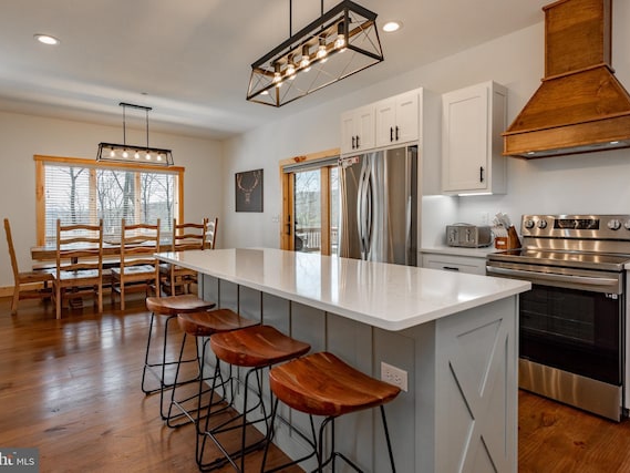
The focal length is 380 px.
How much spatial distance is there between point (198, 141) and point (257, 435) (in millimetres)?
6115

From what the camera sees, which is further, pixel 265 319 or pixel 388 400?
pixel 265 319

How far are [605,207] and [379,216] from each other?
5.43ft

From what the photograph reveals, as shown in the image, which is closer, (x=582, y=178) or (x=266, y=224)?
(x=582, y=178)

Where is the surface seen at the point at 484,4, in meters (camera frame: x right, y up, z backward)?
(1.18, 1.61, -2.68)

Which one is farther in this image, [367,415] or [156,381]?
[156,381]

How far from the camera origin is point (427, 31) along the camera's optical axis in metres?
3.05

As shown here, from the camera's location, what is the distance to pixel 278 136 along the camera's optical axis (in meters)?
5.91

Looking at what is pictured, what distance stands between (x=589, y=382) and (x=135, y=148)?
497 cm

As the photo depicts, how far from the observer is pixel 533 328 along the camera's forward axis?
254cm

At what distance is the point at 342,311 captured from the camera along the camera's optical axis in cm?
120

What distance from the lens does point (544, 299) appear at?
8.10ft

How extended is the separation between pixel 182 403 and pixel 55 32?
119 inches

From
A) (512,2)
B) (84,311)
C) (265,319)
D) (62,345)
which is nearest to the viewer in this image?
(265,319)

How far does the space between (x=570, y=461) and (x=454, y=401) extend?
3.46ft

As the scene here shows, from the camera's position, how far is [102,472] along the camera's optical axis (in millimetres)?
1782

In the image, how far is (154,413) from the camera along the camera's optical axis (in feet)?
7.61

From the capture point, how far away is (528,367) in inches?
101

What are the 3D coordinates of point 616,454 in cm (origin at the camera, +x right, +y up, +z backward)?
(150, -108, -190)

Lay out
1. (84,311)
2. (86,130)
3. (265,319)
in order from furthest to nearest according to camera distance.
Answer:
1. (86,130)
2. (84,311)
3. (265,319)

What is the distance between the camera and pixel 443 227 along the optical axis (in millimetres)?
3458

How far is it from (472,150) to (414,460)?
8.20 feet

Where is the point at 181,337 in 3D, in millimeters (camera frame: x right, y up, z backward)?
(-1302, -980, -3748)
